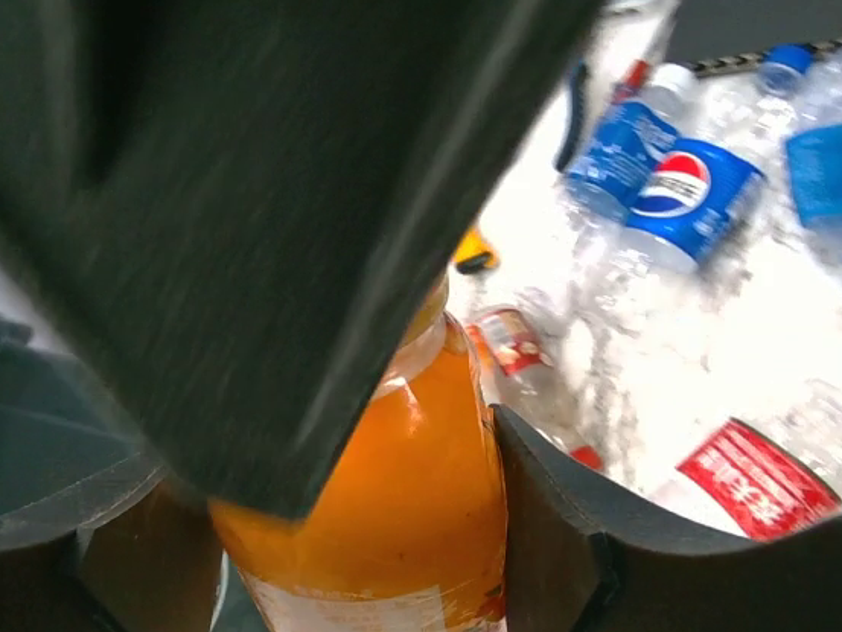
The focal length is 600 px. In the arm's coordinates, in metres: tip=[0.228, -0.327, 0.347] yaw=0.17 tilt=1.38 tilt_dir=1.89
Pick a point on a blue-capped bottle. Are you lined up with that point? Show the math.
Blue-capped bottle: pixel (707, 183)
Spot straight below the gripper: (686, 549)
Error right in the image ≈ 0.074 m
Error up in the image ≈ 0.222 m
Image right, in the arm's axes = (cos(yaw), sin(yaw)) = (cos(0.17), sin(0.17)) = (0.986, 0.169)
Image up, in the arm's axes = (-sin(yaw), cos(yaw)) = (-0.169, 0.986)
Move = error right × image right + error up × image up = 0.074 × (0.986, 0.169) + 0.222 × (-0.169, 0.986) = (0.035, 0.231) m
Goal = tip + move = (0.228, -0.327) + (0.035, 0.231) = (0.263, -0.096) m
Distance to move = √(0.035² + 0.231²) = 0.234 m
Lined up (within 0.02 m)? 0.234 ≥ 0.02, so no
